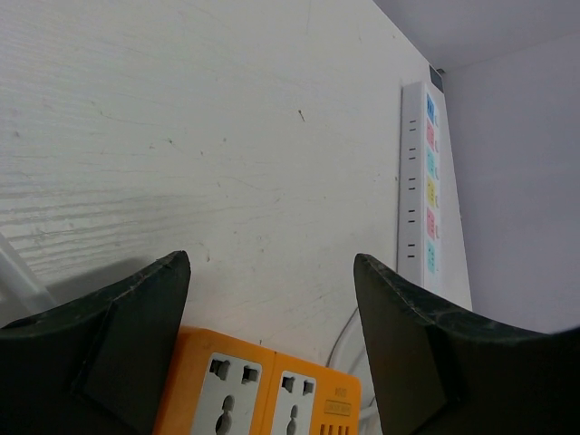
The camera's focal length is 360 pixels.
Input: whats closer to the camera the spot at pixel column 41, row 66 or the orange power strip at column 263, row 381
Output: spot at pixel column 41, row 66
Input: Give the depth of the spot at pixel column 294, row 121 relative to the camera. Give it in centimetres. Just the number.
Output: 26.1
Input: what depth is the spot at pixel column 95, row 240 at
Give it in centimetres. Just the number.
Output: 13.7
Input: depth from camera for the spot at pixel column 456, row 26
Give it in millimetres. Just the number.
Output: 573
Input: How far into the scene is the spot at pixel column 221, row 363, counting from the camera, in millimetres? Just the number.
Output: 145
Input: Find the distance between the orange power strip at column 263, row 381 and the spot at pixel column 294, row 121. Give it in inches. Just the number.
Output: 7.0
